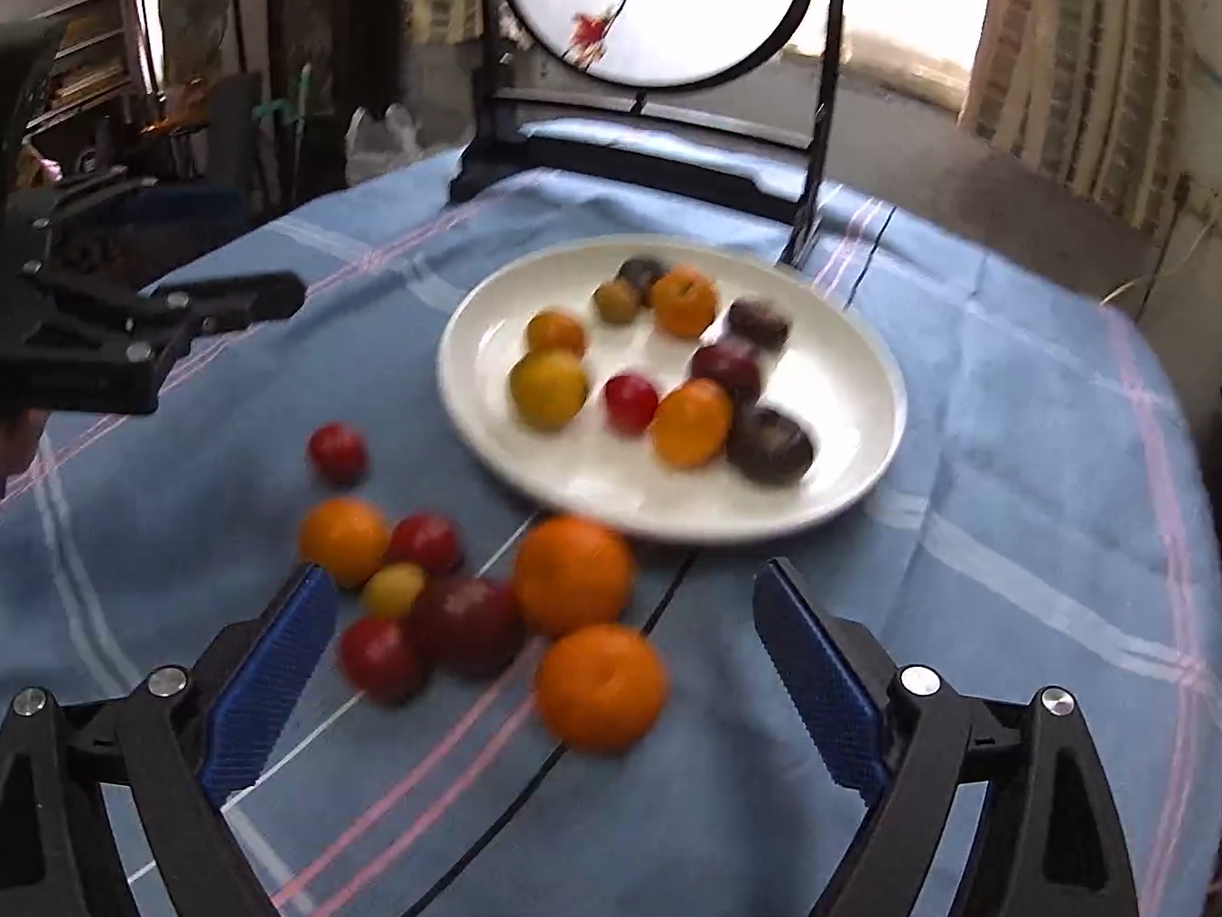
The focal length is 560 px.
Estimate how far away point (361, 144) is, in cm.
122.2
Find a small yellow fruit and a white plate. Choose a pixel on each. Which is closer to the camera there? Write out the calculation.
Small yellow fruit: at (545, 382), depth ≈ 26.2 cm
White plate: at (836, 378), depth ≈ 30.1 cm
Comparison: 26.2 < 30.1
Answer: small yellow fruit
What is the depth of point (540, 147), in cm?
53.3
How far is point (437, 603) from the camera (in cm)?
18.2
